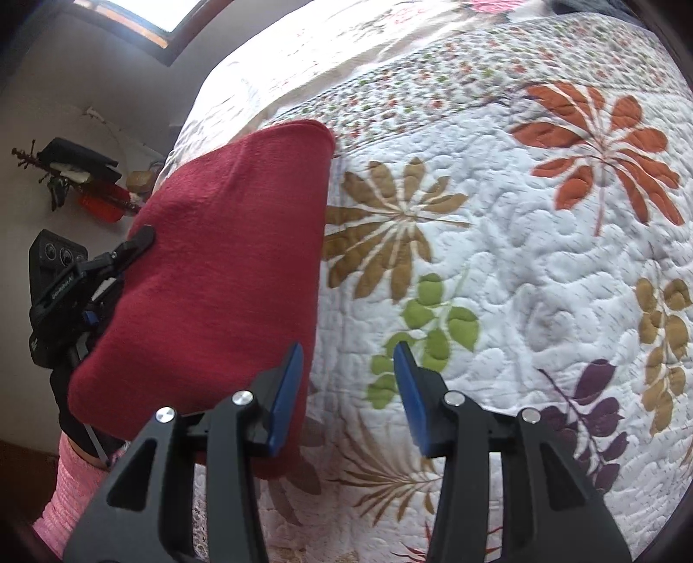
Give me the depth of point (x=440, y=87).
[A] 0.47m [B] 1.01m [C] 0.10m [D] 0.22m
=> D
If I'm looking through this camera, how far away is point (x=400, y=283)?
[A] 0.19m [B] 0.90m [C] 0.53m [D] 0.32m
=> A
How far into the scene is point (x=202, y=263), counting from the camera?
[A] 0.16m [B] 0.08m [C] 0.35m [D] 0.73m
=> A
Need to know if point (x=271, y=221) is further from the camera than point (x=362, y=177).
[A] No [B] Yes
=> A
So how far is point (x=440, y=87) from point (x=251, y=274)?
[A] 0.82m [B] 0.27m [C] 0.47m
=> B
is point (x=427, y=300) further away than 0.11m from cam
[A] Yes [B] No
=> A
